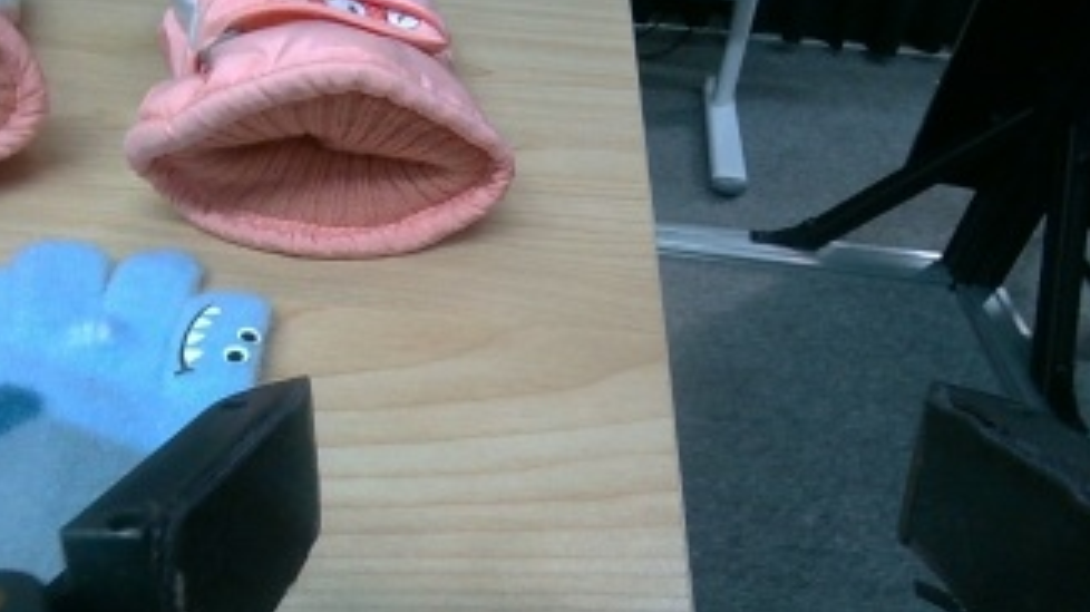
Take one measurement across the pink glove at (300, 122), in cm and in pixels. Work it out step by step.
Real size ≈ 8.8 cm
Edges: (138, 122), (486, 122)
Size in pixels = 486 − 138 = 348 px
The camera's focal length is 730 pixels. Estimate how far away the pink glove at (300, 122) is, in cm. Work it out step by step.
Distance = focal length × real size ÷ size in pixels = 730 × 8.8 ÷ 348 = 18.5 cm
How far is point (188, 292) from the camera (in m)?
0.18
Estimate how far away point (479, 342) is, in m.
0.18
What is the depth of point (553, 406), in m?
0.17
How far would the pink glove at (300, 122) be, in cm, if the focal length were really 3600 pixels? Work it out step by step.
Distance = focal length × real size ÷ size in pixels = 3600 × 8.8 ÷ 348 = 91.0 cm
